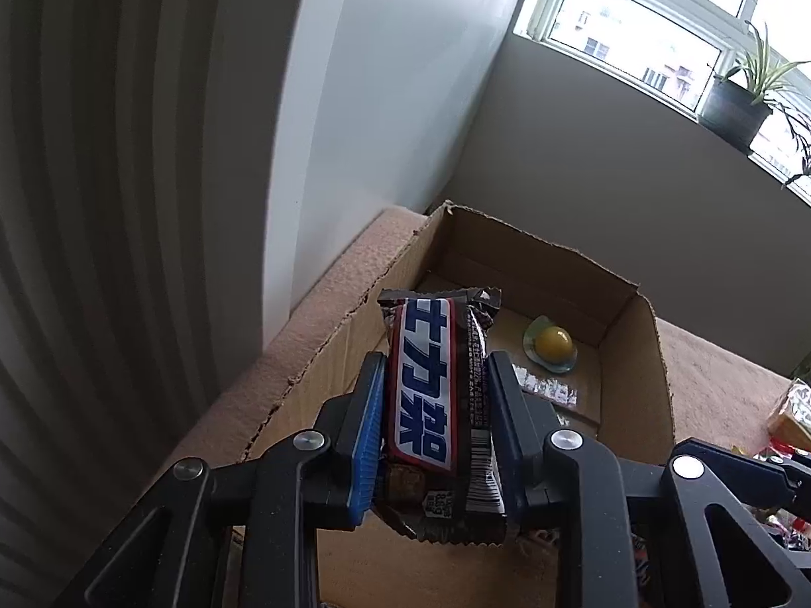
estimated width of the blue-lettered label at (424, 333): 0.017 m
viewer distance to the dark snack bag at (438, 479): 0.089 m
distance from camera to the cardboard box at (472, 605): 0.128 m
